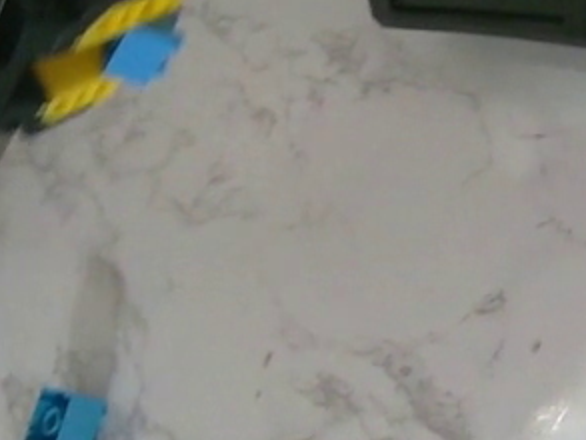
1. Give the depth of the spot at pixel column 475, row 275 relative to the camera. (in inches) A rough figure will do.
Roughly 12 inches.
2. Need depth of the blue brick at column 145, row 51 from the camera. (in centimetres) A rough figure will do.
That's 33 centimetres.
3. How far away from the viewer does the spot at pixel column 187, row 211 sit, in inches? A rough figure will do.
I'd say 18 inches.
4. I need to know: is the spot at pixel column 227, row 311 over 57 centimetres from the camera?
nope
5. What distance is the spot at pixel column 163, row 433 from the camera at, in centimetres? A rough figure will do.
40 centimetres, roughly.
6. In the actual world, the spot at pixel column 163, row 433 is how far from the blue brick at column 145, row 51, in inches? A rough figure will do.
Roughly 7 inches.
